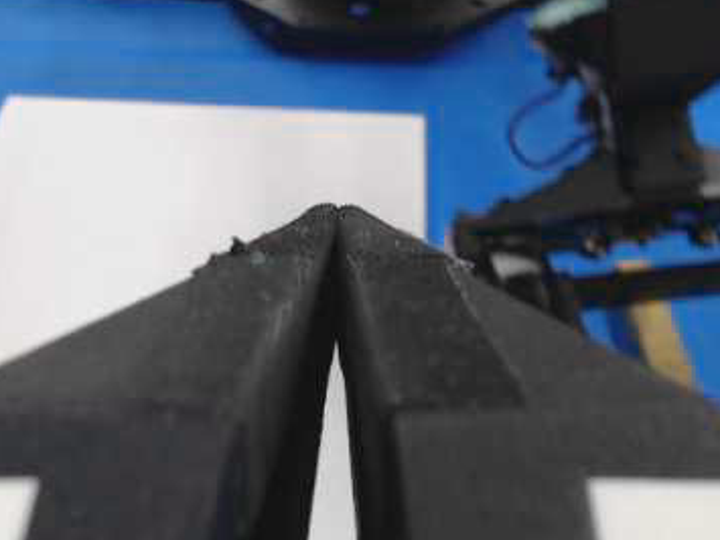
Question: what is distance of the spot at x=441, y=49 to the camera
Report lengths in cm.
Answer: The camera is 74.6 centimetres from the spot at x=441, y=49.

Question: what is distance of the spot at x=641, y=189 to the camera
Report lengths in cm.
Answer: The camera is 40.6 centimetres from the spot at x=641, y=189.

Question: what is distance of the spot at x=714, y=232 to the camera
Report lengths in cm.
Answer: The camera is 42.4 centimetres from the spot at x=714, y=232.

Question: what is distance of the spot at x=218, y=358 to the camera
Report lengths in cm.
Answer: The camera is 7.4 centimetres from the spot at x=218, y=358.

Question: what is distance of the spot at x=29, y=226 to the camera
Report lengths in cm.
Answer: The camera is 58.9 centimetres from the spot at x=29, y=226.

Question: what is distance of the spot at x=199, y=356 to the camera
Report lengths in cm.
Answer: The camera is 7.5 centimetres from the spot at x=199, y=356.

